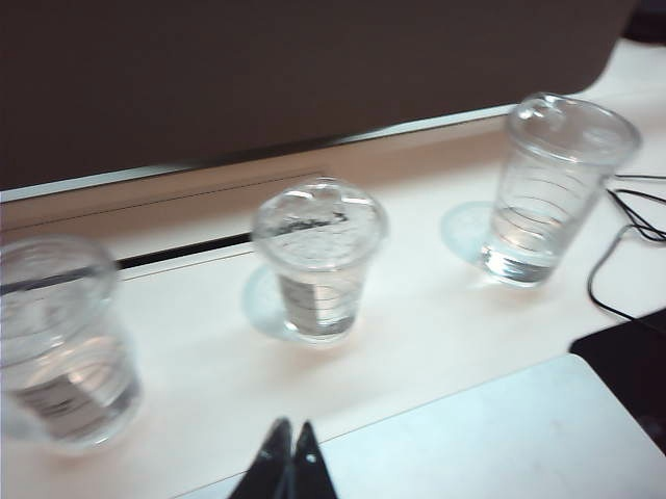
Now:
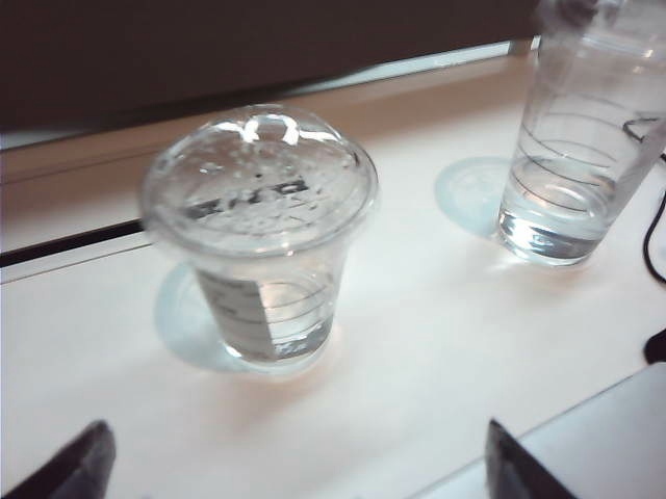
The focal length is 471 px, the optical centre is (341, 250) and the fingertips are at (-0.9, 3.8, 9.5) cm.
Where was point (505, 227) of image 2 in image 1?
[486, 256]
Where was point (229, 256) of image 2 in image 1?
[298, 268]
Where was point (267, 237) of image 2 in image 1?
[320, 260]
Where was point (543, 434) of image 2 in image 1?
[480, 389]
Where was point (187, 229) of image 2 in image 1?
[275, 251]
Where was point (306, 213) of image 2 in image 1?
[344, 247]
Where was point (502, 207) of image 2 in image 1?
[485, 242]
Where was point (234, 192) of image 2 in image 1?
[303, 232]
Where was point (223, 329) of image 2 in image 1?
[289, 312]
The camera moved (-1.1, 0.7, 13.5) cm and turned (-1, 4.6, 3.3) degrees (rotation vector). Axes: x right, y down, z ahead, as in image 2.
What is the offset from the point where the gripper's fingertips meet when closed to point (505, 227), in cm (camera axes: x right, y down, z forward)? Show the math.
In image 1: (486, 256)
Lens distortion: small
Corrected for the turn = (486, 256) rotated by (1, -4.6, -3.3) degrees = (445, 241)
Disparity in x = 445 - 505 = -60 px
Pixels from centre = 445 - 341 = 104 px
Depth = (focal length × move right - pixels from centre × move ahead) / disparity = (471 × (-1.1) - 104 × 13.5) / (-60) = (-518.1 - 1404) / (-60) = -1922.1 / (-60) = 32.0 cm
Right of the camera = (x - centre x) × depth / focal length = (505 - 341) × 32.0 / 471 = 11.1 cm
Down from the camera = (y - centre y) × depth / focal length = (227 - 250) × 32.0 / 471 = -1.6 cm
From the fingertips = (right, down, depth) - fingertips = (11.1, -1.6, 32.0) - (-0.9, 3.8, 9.5) = (12.0, -5.4, 22.5) cm
Between the fingers? no
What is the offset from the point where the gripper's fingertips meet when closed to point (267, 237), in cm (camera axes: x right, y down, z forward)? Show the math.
In image 1: (320, 260)
Lens distortion: small
Corrected for the turn = (320, 260) rotated by (1, -4.6, -3.3) degrees = (282, 254)
Disparity in y = 254 - 237 = 17 px
Pixels from centre = 254 - 250 = 4 px
Depth = (focal length × move down - pixels from centre × move ahead) / disparity = (471 × 0.7 - 4 × 13.5) / 17 = (329.7 - 54) / 17 = 275.7 / 17 = 16.2 cm
Right of the camera = (x - centre x) × depth / focal length = (267 - 341) × 16.2 / 471 = -2.5 cm
Down from the camera = (y - centre y) × depth / focal length = (237 - 250) × 16.2 / 471 = -0.4 cm
From the fingertips = (right, down, depth) - fingertips = (-2.5, -0.4, 16.2) - (-0.9, 3.8, 9.5) = (-1.6, -4.2, 6.7) cm
Between the fingers? no
